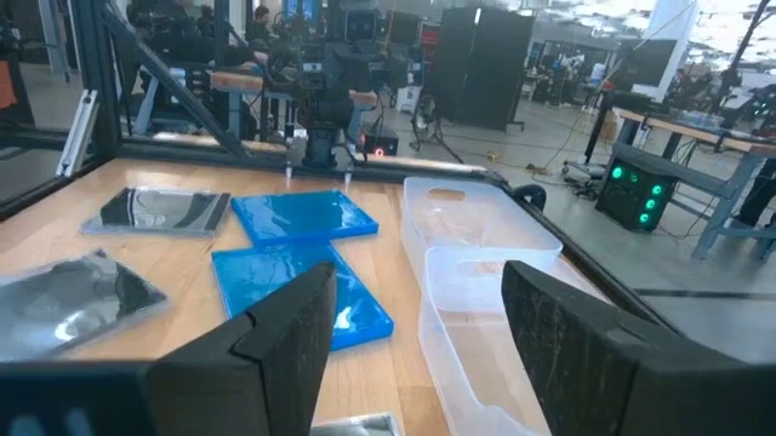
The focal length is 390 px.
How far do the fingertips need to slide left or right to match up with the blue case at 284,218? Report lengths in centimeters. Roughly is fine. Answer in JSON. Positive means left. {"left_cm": 15}
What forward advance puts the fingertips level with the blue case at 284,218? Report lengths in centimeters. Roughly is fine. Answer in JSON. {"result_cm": 39}
